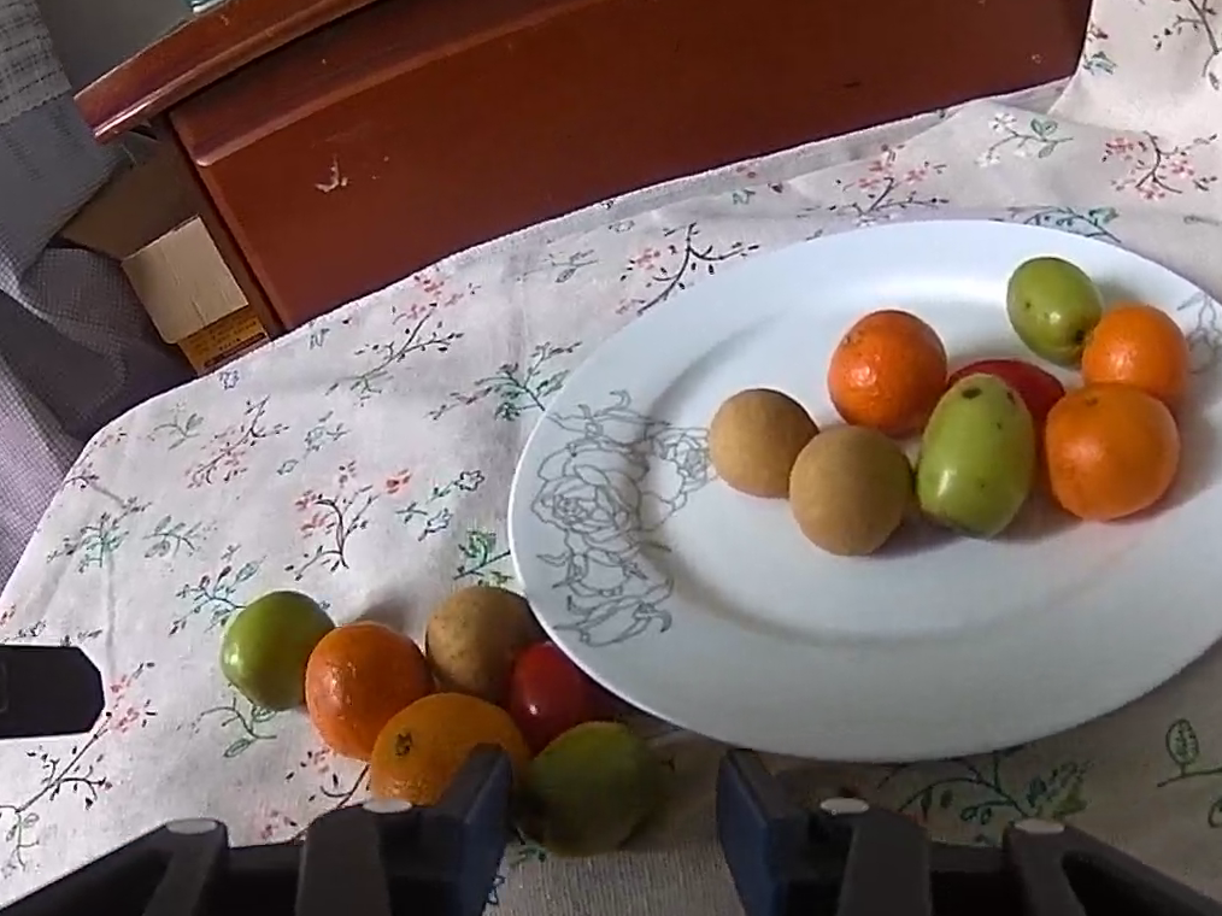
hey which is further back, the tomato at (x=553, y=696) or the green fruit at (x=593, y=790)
tomato
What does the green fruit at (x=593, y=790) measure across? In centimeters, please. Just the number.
2.9
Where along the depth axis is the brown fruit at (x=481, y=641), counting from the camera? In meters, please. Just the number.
0.201
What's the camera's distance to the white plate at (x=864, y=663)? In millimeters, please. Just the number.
175
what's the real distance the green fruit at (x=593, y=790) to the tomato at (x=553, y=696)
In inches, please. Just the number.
1.2
